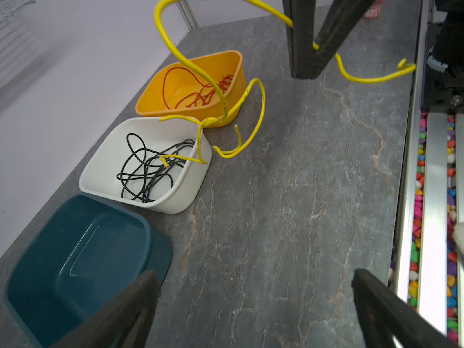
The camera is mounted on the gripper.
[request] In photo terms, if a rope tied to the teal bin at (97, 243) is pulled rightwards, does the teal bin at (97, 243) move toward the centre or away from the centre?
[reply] toward the centre
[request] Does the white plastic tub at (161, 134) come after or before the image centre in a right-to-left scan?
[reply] after
